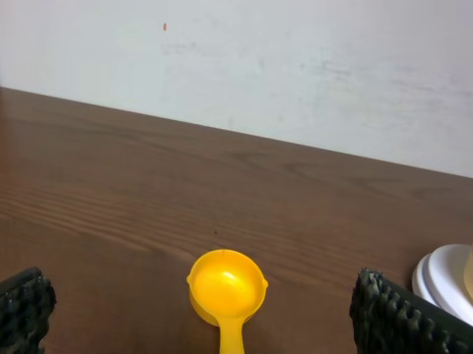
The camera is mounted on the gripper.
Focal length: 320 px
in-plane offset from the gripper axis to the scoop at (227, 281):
20mm to the right, 147mm down
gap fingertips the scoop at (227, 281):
214mm
